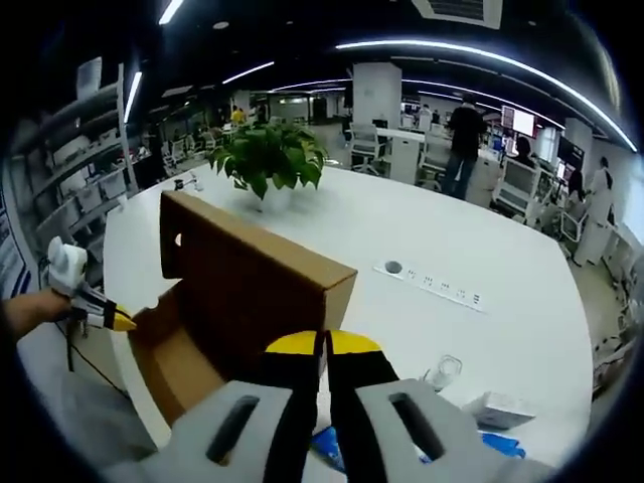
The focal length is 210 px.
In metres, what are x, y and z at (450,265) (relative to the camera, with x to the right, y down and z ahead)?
(0.320, 0.069, 0.461)

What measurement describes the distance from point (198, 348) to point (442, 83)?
627.6cm

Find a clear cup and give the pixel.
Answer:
(443, 370)

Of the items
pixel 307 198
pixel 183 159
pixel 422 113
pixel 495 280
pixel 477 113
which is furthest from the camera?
pixel 183 159

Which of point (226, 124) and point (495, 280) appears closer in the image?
point (495, 280)

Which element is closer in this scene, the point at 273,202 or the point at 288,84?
the point at 273,202

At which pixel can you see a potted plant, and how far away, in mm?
(266, 157), 561 mm

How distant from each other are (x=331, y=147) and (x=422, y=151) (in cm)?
253.4

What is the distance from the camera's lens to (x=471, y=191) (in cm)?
226.6

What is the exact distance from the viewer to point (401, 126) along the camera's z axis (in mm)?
4581

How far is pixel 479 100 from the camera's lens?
3.237 m

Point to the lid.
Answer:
[253,282]

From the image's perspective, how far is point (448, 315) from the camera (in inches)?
13.43

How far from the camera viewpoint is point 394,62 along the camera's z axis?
12.419ft

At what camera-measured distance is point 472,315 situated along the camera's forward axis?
0.330 metres

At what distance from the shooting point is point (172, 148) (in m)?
4.353

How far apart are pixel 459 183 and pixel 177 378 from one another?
9.930 feet

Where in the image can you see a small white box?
[498, 409]

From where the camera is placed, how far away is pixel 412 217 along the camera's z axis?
656 millimetres

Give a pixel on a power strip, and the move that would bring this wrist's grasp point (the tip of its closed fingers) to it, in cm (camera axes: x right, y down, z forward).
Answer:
(433, 282), offset (23.4, 4.3, 29.1)

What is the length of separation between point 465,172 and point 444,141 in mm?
578

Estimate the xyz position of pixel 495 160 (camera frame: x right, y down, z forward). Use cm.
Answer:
(222.7, -99.8, 191.7)
